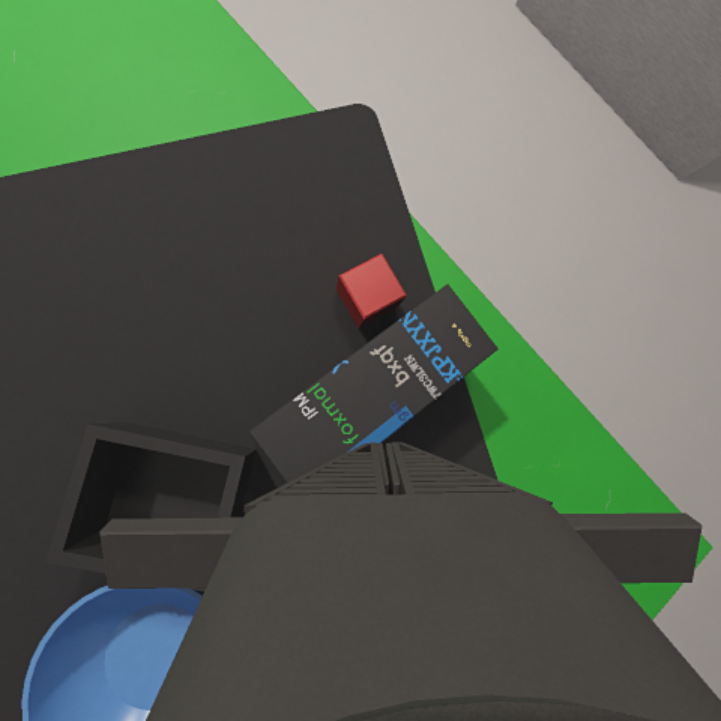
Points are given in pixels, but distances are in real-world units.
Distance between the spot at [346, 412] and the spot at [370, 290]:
0.088 m
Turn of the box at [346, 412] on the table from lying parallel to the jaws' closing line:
37°
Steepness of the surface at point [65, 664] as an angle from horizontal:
54°
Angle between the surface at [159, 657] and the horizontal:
0°
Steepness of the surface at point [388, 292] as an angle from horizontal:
1°
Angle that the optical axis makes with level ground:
80°
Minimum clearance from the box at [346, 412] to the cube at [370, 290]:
0.011 m
